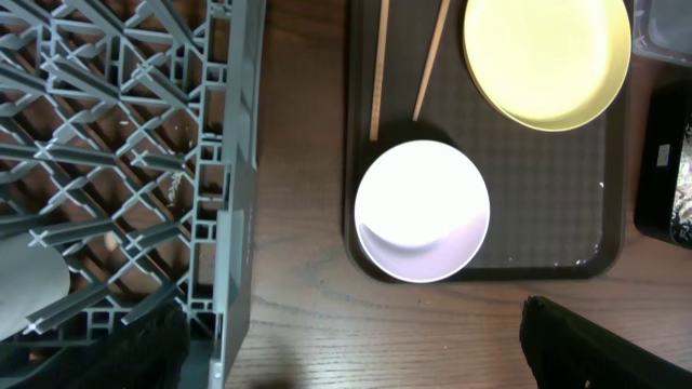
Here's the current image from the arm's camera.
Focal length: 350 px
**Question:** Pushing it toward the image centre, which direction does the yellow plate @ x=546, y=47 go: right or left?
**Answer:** left

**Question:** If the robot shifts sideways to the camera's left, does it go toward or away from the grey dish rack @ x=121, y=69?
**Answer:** toward

